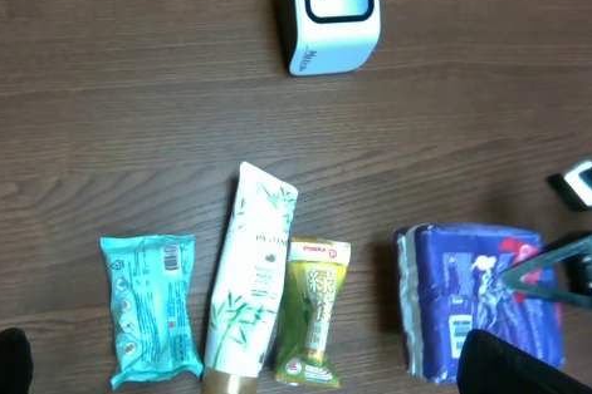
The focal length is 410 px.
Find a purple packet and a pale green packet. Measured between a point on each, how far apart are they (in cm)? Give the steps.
Purple packet: at (458, 299), depth ≈ 33.3 cm
Pale green packet: at (151, 261), depth ≈ 36.6 cm
Offset across the image ≈ 26.0 cm
Depth offset = 36.6 - 33.3 = 3.3 cm
Straight-line distance = √(offset across the image² + depth offset²) = √(26.0² + 3.3²) = 26.2 cm
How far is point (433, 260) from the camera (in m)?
0.339
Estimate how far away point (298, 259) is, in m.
0.367
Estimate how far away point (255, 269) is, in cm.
36.8
